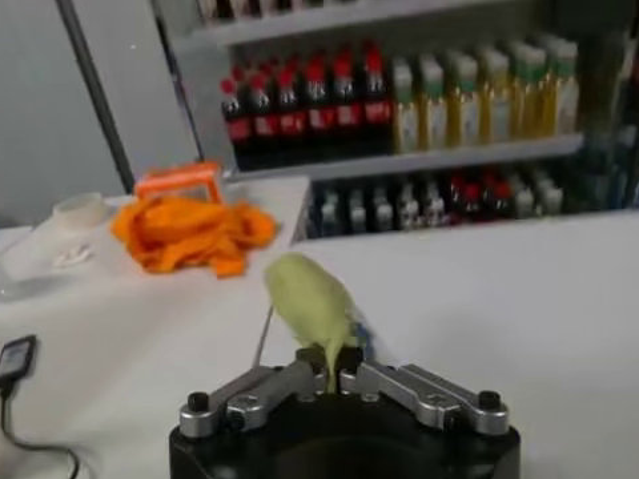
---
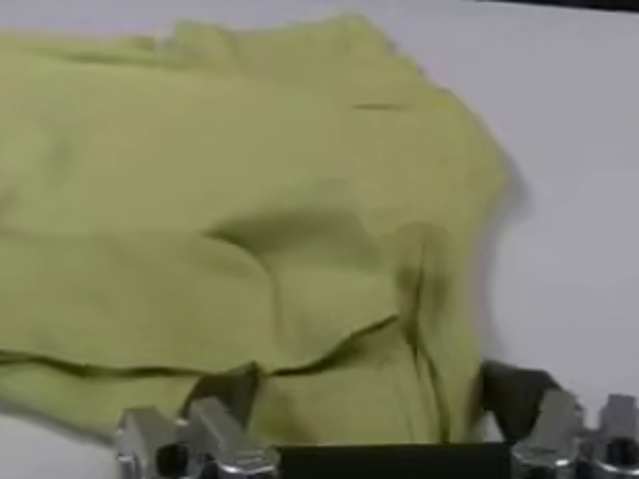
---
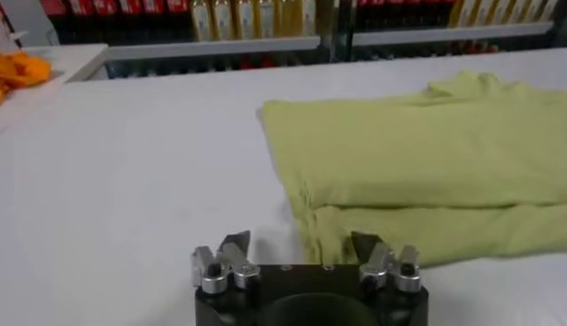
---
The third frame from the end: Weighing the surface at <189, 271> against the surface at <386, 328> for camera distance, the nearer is the surface at <386, 328>.
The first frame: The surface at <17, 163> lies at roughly 1775 millimetres from the camera.
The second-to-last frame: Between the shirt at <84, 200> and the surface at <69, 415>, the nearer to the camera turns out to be the surface at <69, 415>.
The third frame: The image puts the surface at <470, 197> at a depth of 272 millimetres.
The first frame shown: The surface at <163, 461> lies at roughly 372 millimetres from the camera.
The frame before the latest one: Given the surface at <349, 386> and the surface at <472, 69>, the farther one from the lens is the surface at <472, 69>.
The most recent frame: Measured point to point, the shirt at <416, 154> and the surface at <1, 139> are 505 millimetres apart.
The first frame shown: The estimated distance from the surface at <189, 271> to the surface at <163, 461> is 316 millimetres.
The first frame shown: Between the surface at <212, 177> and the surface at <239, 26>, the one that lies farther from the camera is the surface at <239, 26>.
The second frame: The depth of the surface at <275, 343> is 260 millimetres.
